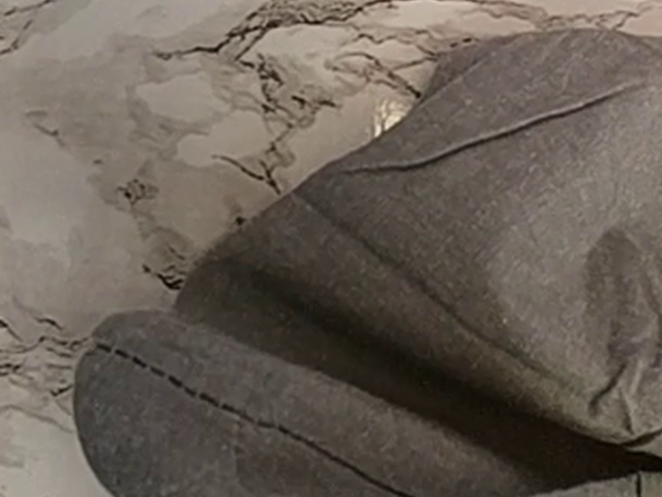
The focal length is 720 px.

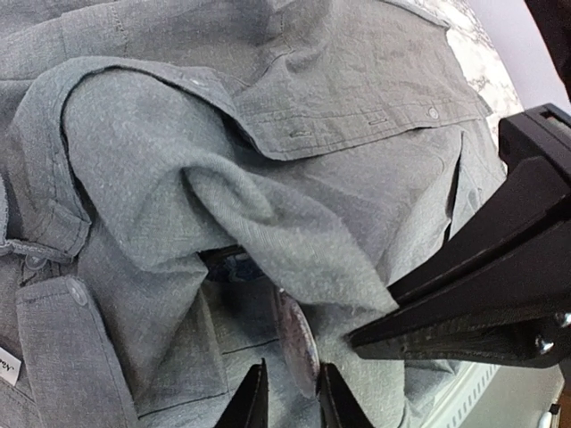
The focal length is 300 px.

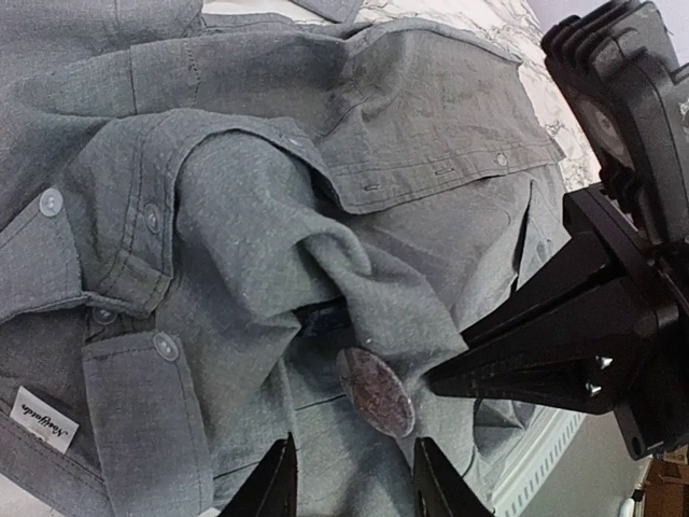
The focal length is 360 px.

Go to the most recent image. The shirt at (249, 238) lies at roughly 0.10 meters from the camera.
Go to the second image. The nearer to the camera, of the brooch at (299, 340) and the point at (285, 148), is the brooch at (299, 340).
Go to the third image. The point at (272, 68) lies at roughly 0.18 meters from the camera.
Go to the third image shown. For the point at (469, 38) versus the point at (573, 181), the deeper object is the point at (573, 181).
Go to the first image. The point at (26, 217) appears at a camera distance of 0.20 meters.
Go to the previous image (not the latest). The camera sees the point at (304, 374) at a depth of 0.09 meters.
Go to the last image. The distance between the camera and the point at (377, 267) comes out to 0.13 meters.
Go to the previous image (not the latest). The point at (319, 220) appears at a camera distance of 0.09 meters.
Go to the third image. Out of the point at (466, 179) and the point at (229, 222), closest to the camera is the point at (229, 222).
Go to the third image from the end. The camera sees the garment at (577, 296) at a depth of 0.18 meters.
